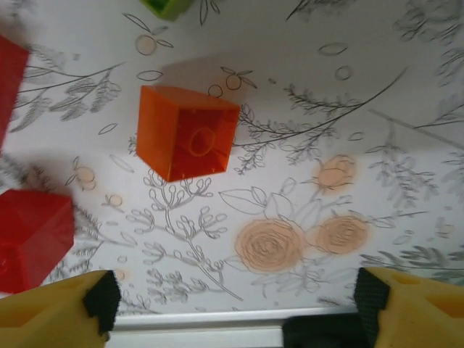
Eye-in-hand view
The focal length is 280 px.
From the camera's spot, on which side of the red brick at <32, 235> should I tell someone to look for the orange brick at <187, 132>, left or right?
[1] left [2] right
[2]
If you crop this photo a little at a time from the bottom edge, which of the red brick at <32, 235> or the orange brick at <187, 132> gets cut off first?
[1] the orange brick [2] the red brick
[2]
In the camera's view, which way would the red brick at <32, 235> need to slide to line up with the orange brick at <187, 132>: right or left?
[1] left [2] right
[2]
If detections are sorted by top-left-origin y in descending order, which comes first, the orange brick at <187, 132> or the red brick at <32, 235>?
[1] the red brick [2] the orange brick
[1]
